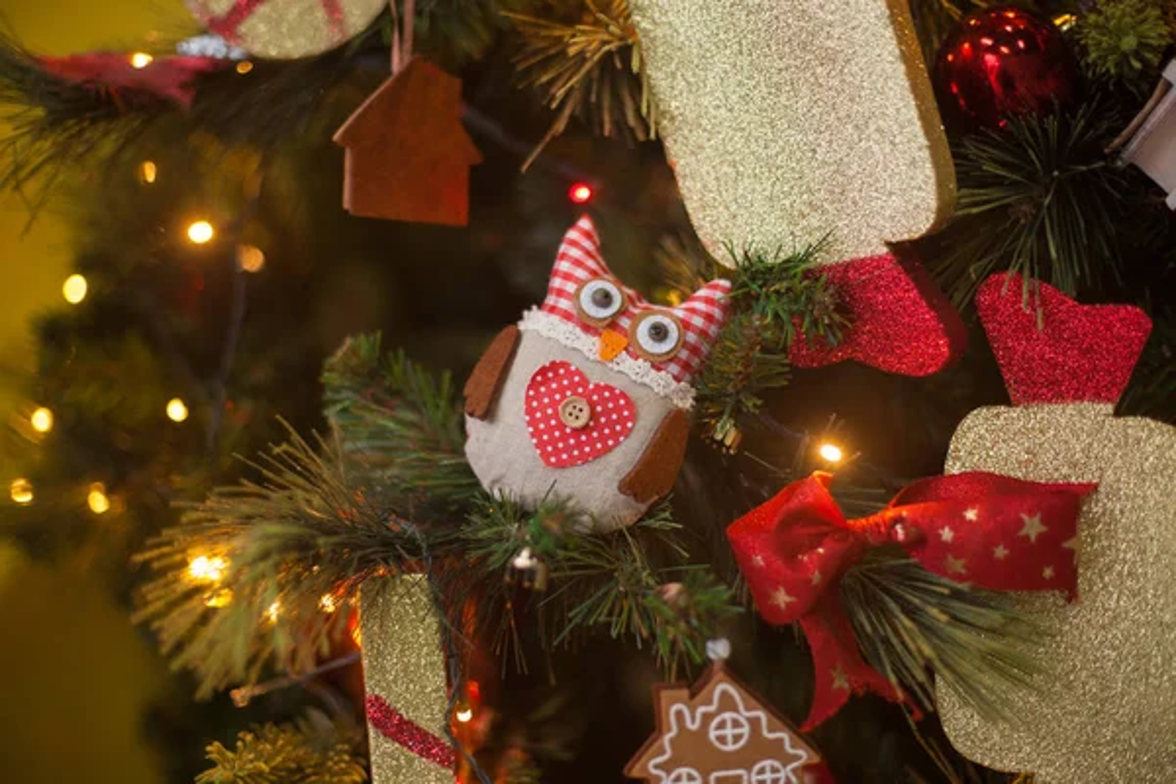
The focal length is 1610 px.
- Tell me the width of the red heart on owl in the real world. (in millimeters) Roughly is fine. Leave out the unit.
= 47
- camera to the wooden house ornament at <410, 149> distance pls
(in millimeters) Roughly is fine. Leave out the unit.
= 772
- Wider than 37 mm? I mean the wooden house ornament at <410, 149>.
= Yes
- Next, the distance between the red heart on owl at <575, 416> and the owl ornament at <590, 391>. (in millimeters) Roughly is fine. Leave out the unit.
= 14
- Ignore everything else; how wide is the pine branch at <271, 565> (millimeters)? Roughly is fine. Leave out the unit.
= 86
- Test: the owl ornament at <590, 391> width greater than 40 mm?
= Yes
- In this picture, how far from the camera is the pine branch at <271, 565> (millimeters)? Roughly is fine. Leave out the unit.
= 681
